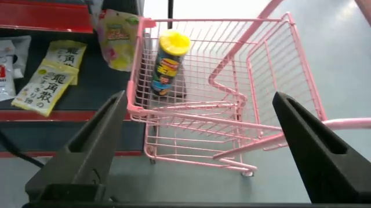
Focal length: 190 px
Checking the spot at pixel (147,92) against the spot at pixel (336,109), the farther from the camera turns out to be the spot at pixel (336,109).
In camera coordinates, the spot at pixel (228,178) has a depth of 1.117 m.
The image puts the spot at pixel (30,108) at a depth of 0.601 m.
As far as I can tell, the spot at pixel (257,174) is 1.154 m from the camera.
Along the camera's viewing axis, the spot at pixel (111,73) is 0.709 m out.
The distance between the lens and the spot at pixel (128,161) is 1.069 m.
